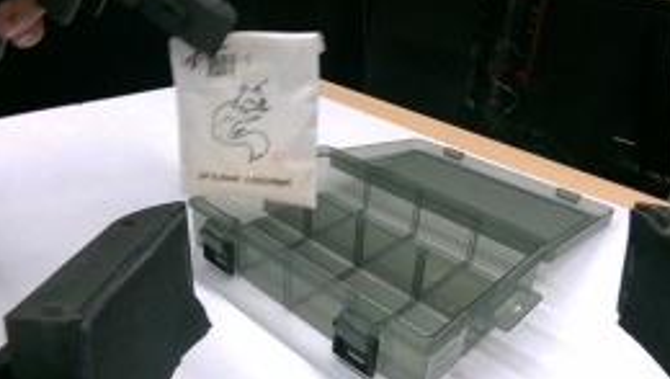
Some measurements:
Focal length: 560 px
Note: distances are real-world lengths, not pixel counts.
distance from point (563, 323) to point (431, 19)	1745mm
distance from point (37, 161) to point (447, 248)	357mm
distance from point (514, 375) to point (575, 106)	2015mm
range to point (575, 106)	2089mm
point (563, 323) depth estimate	335mm
